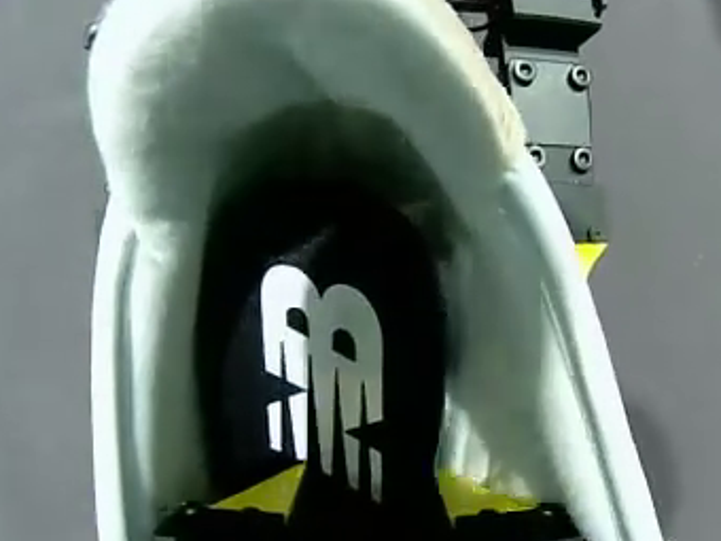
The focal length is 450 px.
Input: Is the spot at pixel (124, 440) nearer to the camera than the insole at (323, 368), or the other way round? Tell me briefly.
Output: The spot at pixel (124, 440), I think.
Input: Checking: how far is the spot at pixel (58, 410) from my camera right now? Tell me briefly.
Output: Somewhere near 146 millimeters.
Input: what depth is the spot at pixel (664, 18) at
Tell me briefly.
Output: 160 millimeters.
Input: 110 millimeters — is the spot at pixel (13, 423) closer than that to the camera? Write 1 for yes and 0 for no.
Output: 0
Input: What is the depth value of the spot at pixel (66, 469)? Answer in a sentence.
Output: It's about 142 millimeters away.
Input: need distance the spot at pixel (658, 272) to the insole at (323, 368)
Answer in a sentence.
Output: It's about 125 millimeters.
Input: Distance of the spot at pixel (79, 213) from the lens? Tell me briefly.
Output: Around 159 millimeters.
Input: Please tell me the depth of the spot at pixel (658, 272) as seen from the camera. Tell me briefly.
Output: 139 millimeters, roughly.
